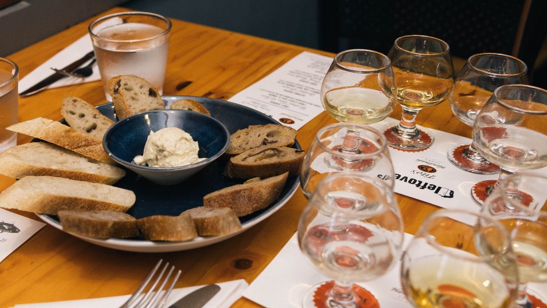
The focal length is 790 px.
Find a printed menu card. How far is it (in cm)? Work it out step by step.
Pixel: (289, 91)
Endpoints: (234, 102), (331, 62)
Size in pixels = sqrt((331 - 234)^2 + (102 - 62)^2) = 105 px
True size: about 12.6 cm
Depth = focal length * true size / size in pixels = 790 * 12.6 / 105 = 94.8 cm
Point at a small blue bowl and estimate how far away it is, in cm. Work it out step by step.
Pixel: (154, 121)
Endpoints: (104, 144), (228, 139)
Size in pixels = sqrt((228 - 104)^2 + (144 - 139)^2) = 124 px
True size: about 12.0 cm
Depth = focal length * true size / size in pixels = 790 * 12.0 / 124 = 76.5 cm
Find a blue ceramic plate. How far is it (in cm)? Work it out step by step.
Pixel: (189, 186)
Endpoints: (87, 241), (276, 122)
Size in pixels = sqrt((276 - 87)^2 + (241 - 122)^2) = 223 px
True size: about 20.7 cm
Depth = focal length * true size / size in pixels = 790 * 20.7 / 223 = 73.3 cm
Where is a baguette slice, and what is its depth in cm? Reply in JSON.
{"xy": [63, 197], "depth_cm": 65.9}
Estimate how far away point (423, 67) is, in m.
0.809
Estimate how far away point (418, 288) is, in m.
0.537
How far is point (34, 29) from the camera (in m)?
1.085
